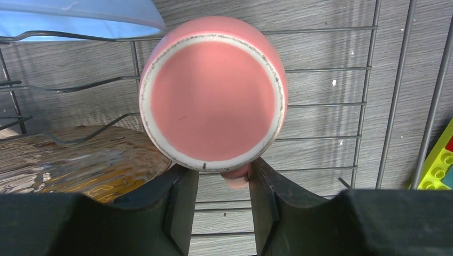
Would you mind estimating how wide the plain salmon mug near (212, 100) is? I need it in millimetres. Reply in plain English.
My estimate is 57 millimetres.

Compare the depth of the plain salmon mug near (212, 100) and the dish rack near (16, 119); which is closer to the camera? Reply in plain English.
Closer: the plain salmon mug

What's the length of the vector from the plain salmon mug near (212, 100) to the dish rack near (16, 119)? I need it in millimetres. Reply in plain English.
roughly 240 millimetres

